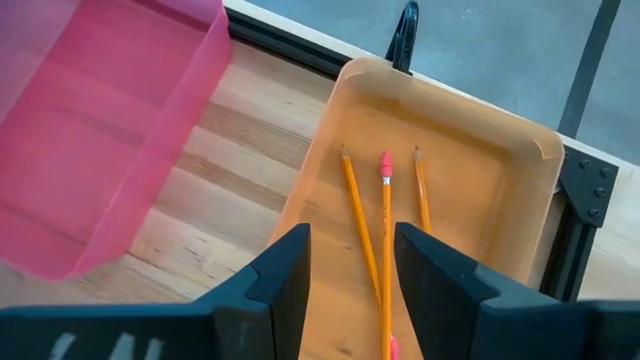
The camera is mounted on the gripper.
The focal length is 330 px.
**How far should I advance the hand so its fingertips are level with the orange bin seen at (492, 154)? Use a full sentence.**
The forward offset of the orange bin seen at (492, 154) from the gripper's fingertips along the gripper's pointing direction is 20.7 cm.

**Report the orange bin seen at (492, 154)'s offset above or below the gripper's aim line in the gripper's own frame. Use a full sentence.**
In the gripper's frame, the vertical correction needed to align with the orange bin seen at (492, 154) is 3.0 cm down.

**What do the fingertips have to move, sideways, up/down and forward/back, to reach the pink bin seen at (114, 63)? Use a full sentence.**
The fingertips will meet the pink bin seen at (114, 63) after a gripper-frame move of 22.5 cm left, 5.3 cm up and 24.8 cm forward.

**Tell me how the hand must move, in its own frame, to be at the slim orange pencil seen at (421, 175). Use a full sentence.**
In the gripper's own frame, the offset from the fingertips to the slim orange pencil seen at (421, 175) is 7.9 cm right, 4.8 cm down and 19.5 cm forward.

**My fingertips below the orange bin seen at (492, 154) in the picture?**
Yes.

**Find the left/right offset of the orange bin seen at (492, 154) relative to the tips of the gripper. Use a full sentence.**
The lateral offset of the orange bin seen at (492, 154) from the gripper fingertips is 14.9 cm right.

